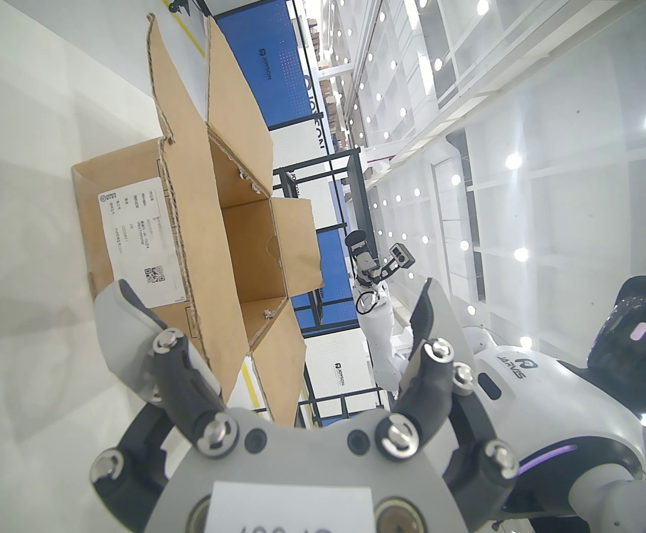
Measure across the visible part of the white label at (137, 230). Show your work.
Real span ≈ 12.7 cm
Edge pixels: (127, 185), (154, 307)
Span in the image = √((154 − 127)² + (307 − 185)²) = 125 px
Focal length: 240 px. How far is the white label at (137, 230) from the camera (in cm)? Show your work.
Depth = focal length × real span / span in the image = 240 × 12.7 / 125 = 24.4 cm
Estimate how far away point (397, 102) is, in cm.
539.5
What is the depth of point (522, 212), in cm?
390.6
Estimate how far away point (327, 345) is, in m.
3.535
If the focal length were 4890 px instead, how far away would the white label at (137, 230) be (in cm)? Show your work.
Depth = focal length × real span / span in the image = 4890 × 12.7 / 125 = 496.8 cm
